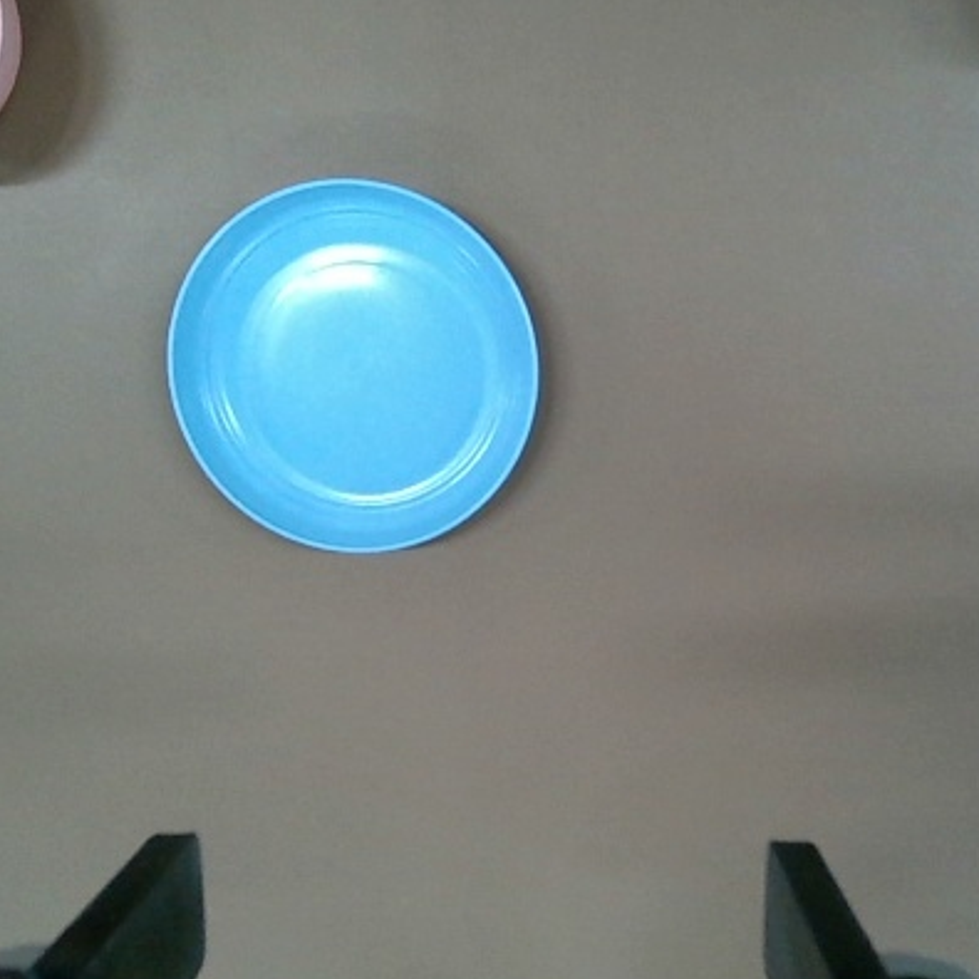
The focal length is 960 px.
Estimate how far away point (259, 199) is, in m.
0.500
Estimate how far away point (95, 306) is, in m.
0.529
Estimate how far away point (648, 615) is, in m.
0.565
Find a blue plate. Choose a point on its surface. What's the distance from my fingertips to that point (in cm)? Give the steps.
Where the fingertips would meet: pixel (493, 863), depth ≈ 16.4 cm
Blue plate: pixel (355, 365), depth ≈ 53.0 cm
Ahead = object depth - fingertip depth = 53.0 - 16.4 = 36.6 cm
Right of the fingertips ≈ -10.0 cm
Down from the fingertips ≈ -14.2 cm
Straight-line distance = √(ahead² + right² + down²) = √(36.6² + (-10.0)² + (-14.2)²) = 40.5 cm
